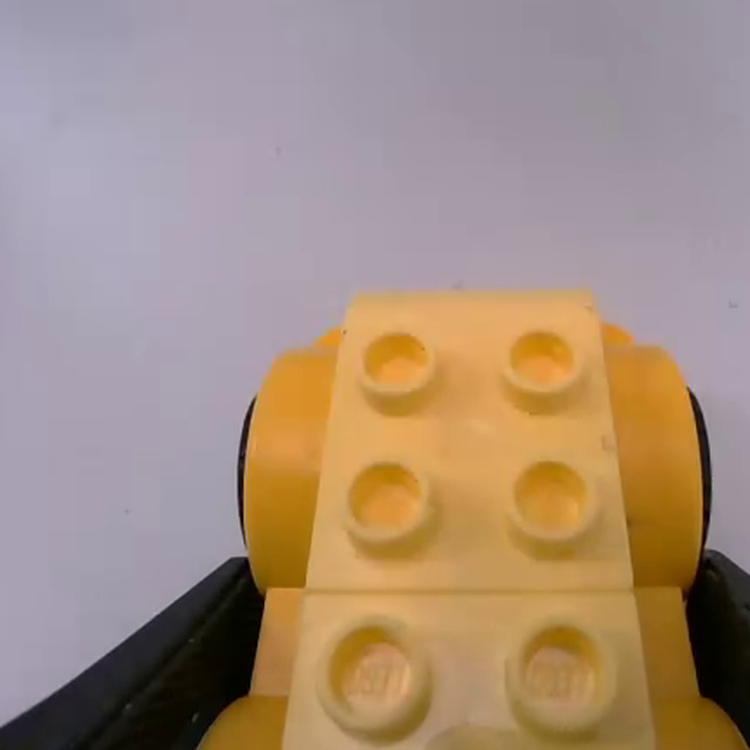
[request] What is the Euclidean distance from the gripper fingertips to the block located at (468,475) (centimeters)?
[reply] It measures 3.4 centimetres.
